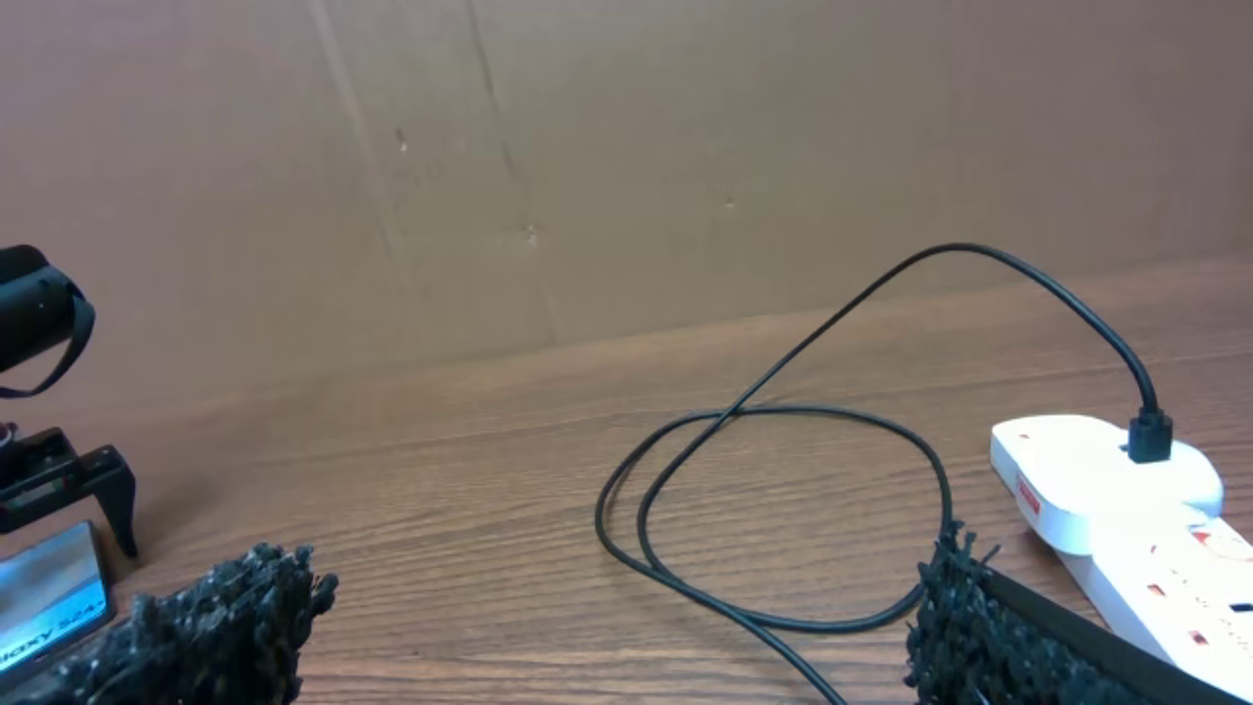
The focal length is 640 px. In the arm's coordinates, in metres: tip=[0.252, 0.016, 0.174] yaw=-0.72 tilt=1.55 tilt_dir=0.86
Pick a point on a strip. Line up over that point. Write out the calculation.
Strip: pixel (1097, 500)
Where the gripper would land: below the picture
Gap right in the picture ≈ 0.177 m
Gap up in the picture ≈ 0.144 m
Picture right, in the arm's axes = (cos(yaw), sin(yaw)) = (cos(-0.72), sin(-0.72)) = (0.752, -0.659)
Picture up, in the arm's axes = (-sin(yaw), cos(yaw)) = (0.659, 0.752)
Move = gap right × picture right + gap up × picture up = 0.177 × (0.752, -0.659) + 0.144 × (0.659, 0.752) = (0.228, -0.008) m
Goal = tip + move = (0.252, 0.016) + (0.228, -0.008) = (0.480, 0.008) m
Distance to move = √(0.228² + (-0.008)²) = 0.228 m
Lined up before moving (within 0.02 m)? 0.228 ≥ 0.02, so no
